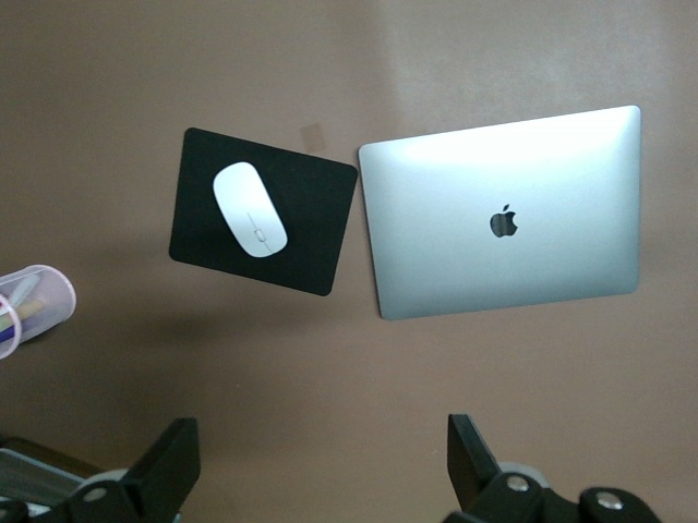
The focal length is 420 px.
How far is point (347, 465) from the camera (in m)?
0.584
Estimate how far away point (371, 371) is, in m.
0.545
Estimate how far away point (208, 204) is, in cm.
50.2
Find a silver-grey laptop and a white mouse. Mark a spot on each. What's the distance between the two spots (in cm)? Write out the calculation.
Silver-grey laptop: at (507, 215), depth ≈ 47.9 cm
White mouse: at (245, 206), depth ≈ 47.7 cm
Difference across the image ≈ 29.7 cm
Depth difference = 47.9 - 47.7 = 0.2 cm
Distance = √(difference across the image² + depth difference²) = √(29.7² + 0.2²) = 29.7 cm
